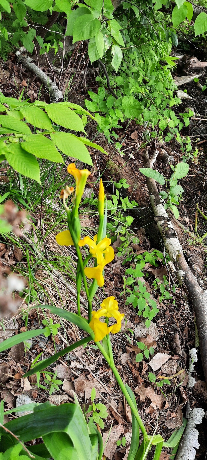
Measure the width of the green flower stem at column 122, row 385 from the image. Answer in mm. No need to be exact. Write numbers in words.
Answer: Nine millimetres.
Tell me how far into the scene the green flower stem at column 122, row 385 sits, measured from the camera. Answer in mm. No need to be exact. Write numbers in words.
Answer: Six hundred forty-five millimetres.
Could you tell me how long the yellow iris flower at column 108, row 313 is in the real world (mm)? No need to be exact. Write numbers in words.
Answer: Eighty-nine millimetres.
